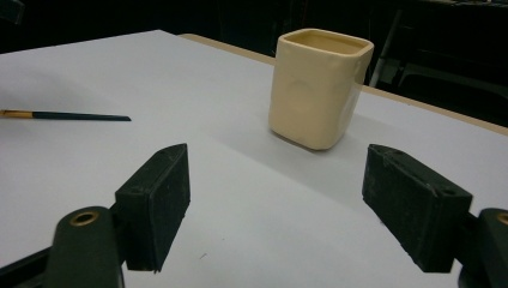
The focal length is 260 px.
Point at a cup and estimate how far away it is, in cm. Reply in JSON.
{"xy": [318, 87], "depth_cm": 24.8}
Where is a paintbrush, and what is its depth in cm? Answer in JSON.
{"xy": [72, 115], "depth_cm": 30.8}
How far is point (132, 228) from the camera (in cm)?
6.6
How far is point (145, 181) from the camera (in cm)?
7.0
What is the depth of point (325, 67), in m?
0.236
